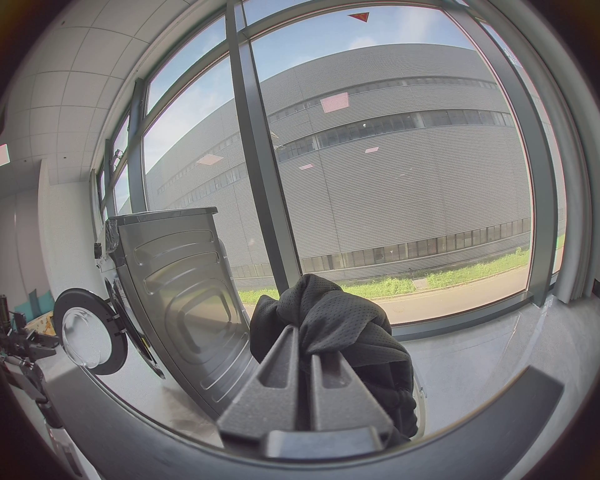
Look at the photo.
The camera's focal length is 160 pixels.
For the spot at column 167, row 262 versus the spot at column 439, row 215, closer to the camera is the spot at column 167, row 262.
The direct distance between the spot at column 439, row 215 and the spot at column 167, row 262 works out to 104.1 centimeters.
The spot at column 163, row 294 is at a depth of 36.4 centimeters.
The estimated distance from the spot at column 218, row 287 to the spot at column 427, row 240 is 90.5 centimeters.
Along the camera's viewing axis, the spot at column 404, row 184 is 60.2 centimeters out.
